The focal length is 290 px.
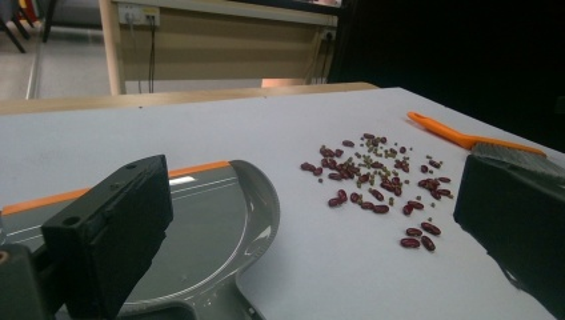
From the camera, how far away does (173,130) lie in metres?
0.347

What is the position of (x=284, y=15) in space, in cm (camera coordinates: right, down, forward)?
(1.1, -79.6, 158.5)

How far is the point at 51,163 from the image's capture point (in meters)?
0.256

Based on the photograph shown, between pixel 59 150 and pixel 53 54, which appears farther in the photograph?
pixel 53 54

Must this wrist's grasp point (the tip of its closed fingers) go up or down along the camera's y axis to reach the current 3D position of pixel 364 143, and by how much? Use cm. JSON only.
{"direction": "up", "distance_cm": 2.5}

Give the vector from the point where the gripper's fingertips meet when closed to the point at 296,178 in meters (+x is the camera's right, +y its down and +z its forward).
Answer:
(0.005, 0.017, 0.191)

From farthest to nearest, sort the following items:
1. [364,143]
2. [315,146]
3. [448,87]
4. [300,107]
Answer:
[448,87]
[300,107]
[364,143]
[315,146]

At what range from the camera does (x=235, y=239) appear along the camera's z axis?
0.218m

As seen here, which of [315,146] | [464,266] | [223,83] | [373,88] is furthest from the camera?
[223,83]

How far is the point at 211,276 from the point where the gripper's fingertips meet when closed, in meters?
0.120

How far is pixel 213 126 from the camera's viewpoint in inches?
14.72

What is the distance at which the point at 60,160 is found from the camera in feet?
0.858

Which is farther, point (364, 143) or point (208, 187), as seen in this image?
point (364, 143)

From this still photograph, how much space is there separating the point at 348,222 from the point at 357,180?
2.70 inches

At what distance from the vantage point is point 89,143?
29.4cm

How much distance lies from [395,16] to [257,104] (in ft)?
3.350

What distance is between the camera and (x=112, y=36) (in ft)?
4.307

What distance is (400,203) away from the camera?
29.4 cm

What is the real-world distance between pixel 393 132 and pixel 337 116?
0.301 ft

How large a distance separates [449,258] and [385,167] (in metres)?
0.134

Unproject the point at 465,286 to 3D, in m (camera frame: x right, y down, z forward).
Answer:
(0.137, 0.094, 0.214)

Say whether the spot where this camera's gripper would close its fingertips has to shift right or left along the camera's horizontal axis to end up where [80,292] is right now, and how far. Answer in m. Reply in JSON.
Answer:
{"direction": "left", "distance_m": 0.050}

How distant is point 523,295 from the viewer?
216mm

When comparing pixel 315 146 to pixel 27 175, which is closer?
pixel 27 175

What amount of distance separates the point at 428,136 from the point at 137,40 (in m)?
1.381

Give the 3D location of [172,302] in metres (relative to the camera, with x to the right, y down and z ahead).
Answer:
(-0.063, 0.081, 0.164)

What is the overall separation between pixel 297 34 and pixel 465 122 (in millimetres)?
1398
